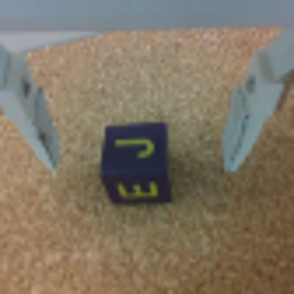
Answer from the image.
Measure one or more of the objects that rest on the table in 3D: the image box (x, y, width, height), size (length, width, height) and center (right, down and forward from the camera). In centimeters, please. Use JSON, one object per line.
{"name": "dark purple letter cube", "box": [102, 122, 70, 81], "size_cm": [3.6, 3.4, 3.5], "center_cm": [-0.4, 1.1, 21.1]}

